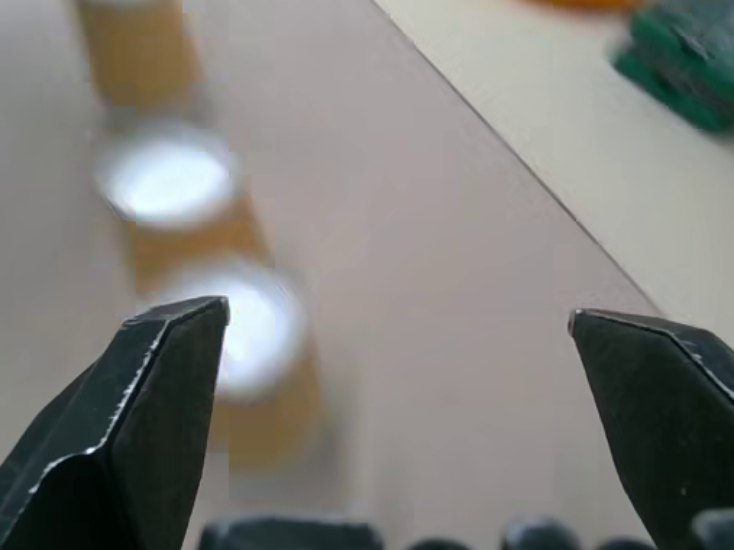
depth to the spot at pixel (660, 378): 3.0 in.
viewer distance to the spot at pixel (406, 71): 16.1 in.
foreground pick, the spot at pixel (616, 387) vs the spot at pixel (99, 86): The spot at pixel (616, 387).
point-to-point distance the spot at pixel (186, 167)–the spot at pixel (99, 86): 5.7 in.
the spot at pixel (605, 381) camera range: 3.6 in.
